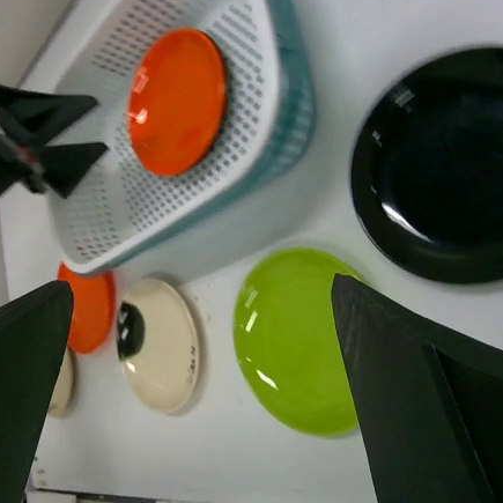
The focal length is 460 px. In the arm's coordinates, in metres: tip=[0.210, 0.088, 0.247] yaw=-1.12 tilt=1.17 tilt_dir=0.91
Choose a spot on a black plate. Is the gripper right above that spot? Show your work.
Black plate: at (467, 168)
Spot straight below the gripper: (447, 276)
Error right in the image ~ 0.014 m
Error up in the image ~ 0.069 m
Image right, in the arm's axes = (cos(yaw), sin(yaw)) = (cos(-1.12), sin(-1.12)) = (0.436, -0.900)
Image up, in the arm's axes = (-sin(yaw), cos(yaw)) = (0.900, 0.436)
Move = error right * image right + error up * image up = 0.014 * (0.436, -0.900) + 0.069 * (0.900, 0.436) = (0.068, 0.017) m
New position = tip + move = (0.210, 0.088) + (0.068, 0.017) = (0.278, 0.105) m
Distance to move = sqrt(0.068**2 + 0.017**2) = 0.070 m
Lined up (within 0.02 m)? 0.070 >= 0.02, so no
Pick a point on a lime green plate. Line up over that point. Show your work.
Lime green plate: at (288, 352)
Spot straight below the gripper: (447, 276)
Error right in the image ~ -0.138 m
Error up in the image ~ -0.063 m
Image right, in the arm's axes = (cos(yaw), sin(yaw)) = (cos(-1.12), sin(-1.12)) = (0.436, -0.900)
Image up, in the arm's axes = (-sin(yaw), cos(yaw)) = (0.900, 0.436)
Move = error right * image right + error up * image up = -0.138 * (0.436, -0.900) + (-0.063) * (0.900, 0.436) = (-0.117, 0.097) m
New position = tip + move = (0.210, 0.088) + (-0.117, 0.097) = (0.093, 0.185) m
Distance to move = sqrt((-0.117)**2 + 0.097**2) = 0.152 m
Lined up before moving (within 0.02 m)? 0.152 >= 0.02, so no
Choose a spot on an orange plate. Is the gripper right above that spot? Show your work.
Orange plate: at (177, 97)
Spot straight below the gripper: (447, 276)
Error right in the image ~ -0.252 m
Error up in the image ~ 0.188 m
Image right, in the arm's axes = (cos(yaw), sin(yaw)) = (cos(-1.12), sin(-1.12)) = (0.436, -0.900)
Image up, in the arm's axes = (-sin(yaw), cos(yaw)) = (0.900, 0.436)
Move = error right * image right + error up * image up = -0.252 * (0.436, -0.900) + 0.188 * (0.900, 0.436) = (0.059, 0.309) m
New position = tip + move = (0.210, 0.088) + (0.059, 0.309) = (0.269, 0.397) m
Distance to move = sqrt(0.059**2 + 0.309**2) = 0.315 m
Lined up (within 0.02 m)? 0.315 >= 0.02, so no
